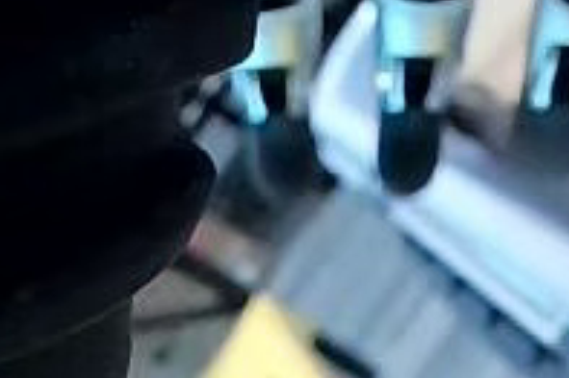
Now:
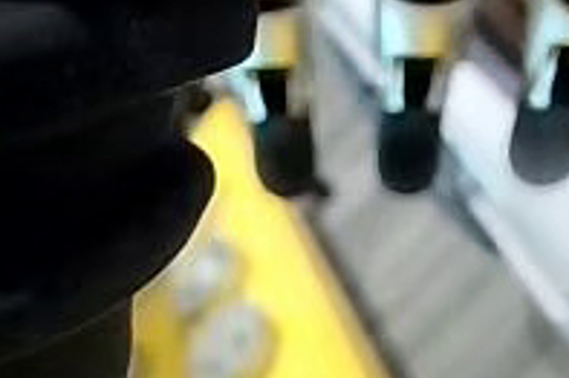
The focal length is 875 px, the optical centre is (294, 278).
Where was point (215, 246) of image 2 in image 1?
out of view
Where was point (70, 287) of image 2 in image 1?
on the gripper
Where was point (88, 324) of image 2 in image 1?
on the gripper
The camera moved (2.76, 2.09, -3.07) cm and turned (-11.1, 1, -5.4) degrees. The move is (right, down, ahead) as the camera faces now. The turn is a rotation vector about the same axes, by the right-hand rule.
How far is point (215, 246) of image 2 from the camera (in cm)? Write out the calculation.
Same point in image 1: out of view, so can't triangulate
Depth ~ 86.6 cm
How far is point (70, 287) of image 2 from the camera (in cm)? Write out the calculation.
Same point in image 1: it moves with the camera, so can't triangulate
Depth ~ 6.1 cm
